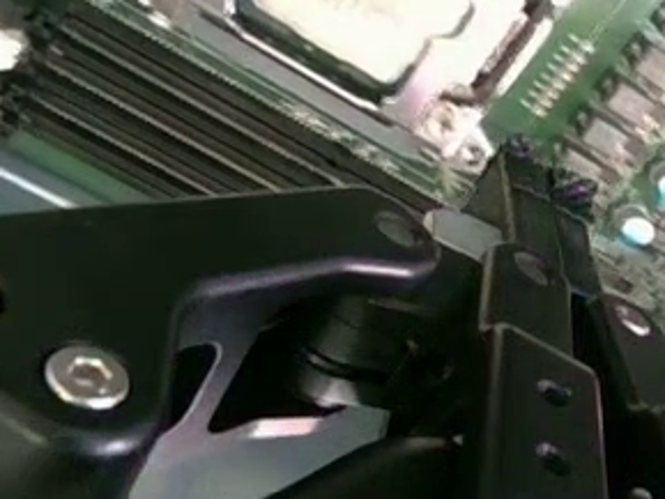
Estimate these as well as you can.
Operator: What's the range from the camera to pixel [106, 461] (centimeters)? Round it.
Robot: 7
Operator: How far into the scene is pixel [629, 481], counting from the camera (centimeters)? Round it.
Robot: 10
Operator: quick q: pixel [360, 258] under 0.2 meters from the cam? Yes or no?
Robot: yes
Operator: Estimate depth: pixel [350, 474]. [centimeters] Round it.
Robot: 8
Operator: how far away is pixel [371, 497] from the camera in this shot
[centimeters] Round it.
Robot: 8
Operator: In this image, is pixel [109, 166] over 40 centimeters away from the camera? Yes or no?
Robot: no
